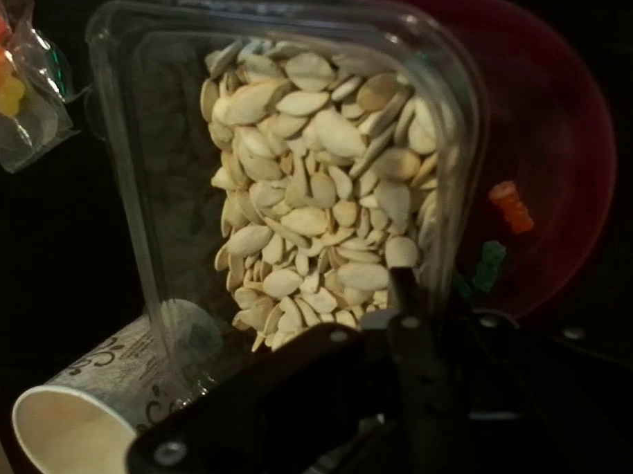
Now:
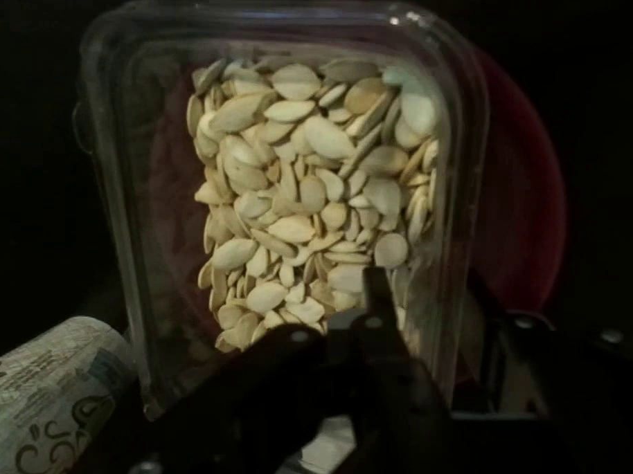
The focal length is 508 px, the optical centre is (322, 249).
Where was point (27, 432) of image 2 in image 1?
[151, 391]
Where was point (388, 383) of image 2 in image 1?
on the gripper
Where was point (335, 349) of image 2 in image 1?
on the gripper
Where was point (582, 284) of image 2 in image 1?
[621, 228]
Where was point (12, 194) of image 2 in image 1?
[111, 194]
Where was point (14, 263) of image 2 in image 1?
[113, 256]
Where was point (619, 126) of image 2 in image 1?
out of view
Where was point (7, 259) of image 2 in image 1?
[106, 253]
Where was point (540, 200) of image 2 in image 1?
[580, 156]
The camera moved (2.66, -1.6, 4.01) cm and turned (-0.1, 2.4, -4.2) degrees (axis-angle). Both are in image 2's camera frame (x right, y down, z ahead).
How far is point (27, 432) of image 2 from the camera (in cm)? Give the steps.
In image 1: (151, 391)
Lens distortion: small
With the camera's turn undone = (151, 391) rotated by (0.1, -2.4, 4.2) degrees = (117, 378)
Parallax in x = 117 − 27 = 90 px
Pixels from centre = 117 − 322 = -205 px
Depth = (focal length × move right − pixels from centre × move ahead) / parallax = (508 × 2.66 − (-205) × 4.01) / 90 = (1351.28 − (-822.05)) / 90 = 2173.33 / 90 = 24.1 cm
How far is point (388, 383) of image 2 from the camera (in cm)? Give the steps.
In image 1: it moves with the camera, so can't triangulate
Depth ≈ 9.6 cm
